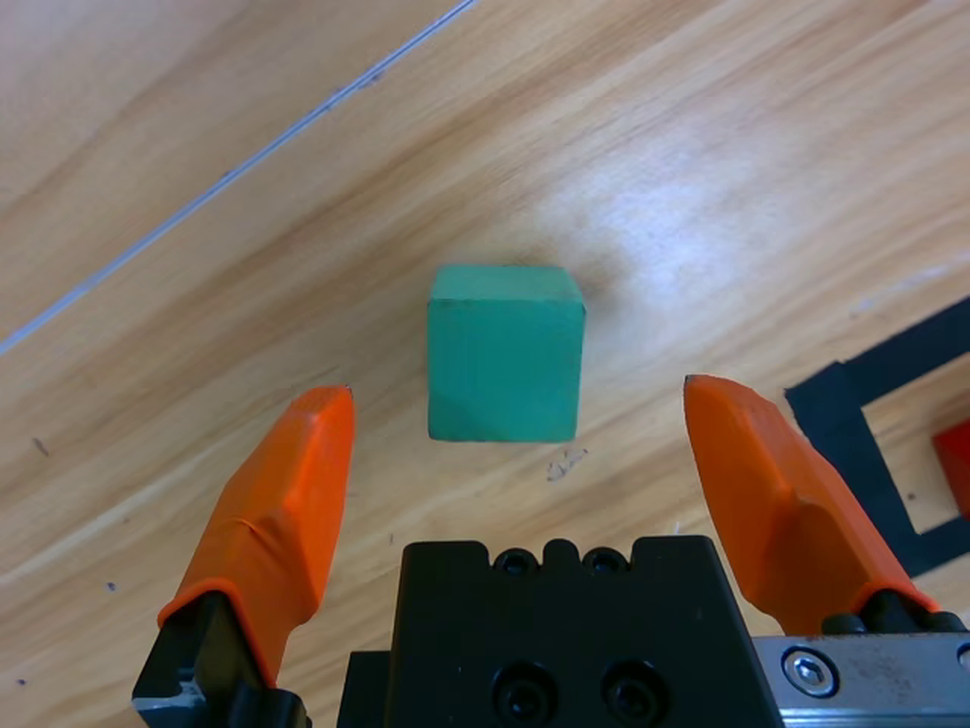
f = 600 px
Edge to edge, how wide is the green cube located at x=503, y=354 in metres? Answer in JSON. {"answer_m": 0.039}
Now determine: the green cube located at x=503, y=354 or the red cube located at x=955, y=463, which is farther from the camera? Answer in JSON. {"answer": "red cube"}
Could you estimate how far the tape square located at x=894, y=381 is from the camera in metres? Answer in JSON. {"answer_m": 0.200}
